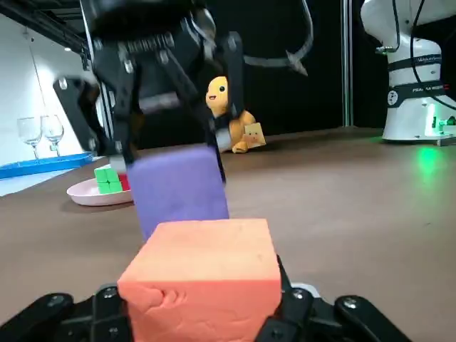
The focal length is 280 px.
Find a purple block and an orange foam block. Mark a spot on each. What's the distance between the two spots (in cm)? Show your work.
Purple block: pixel (176, 185), depth ≈ 18.7 cm
Orange foam block: pixel (201, 283), depth ≈ 9.9 cm
Gap in the image plane ≈ 4.1 cm
Depth gap = 18.7 - 9.9 = 8.8 cm
Straight-line distance = sqrt(gap in the image plane^2 + depth gap^2) = sqrt(4.1^2 + 8.8^2) = 9.7 cm
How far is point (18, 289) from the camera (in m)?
0.227
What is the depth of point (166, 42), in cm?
21.7
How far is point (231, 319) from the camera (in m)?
0.102
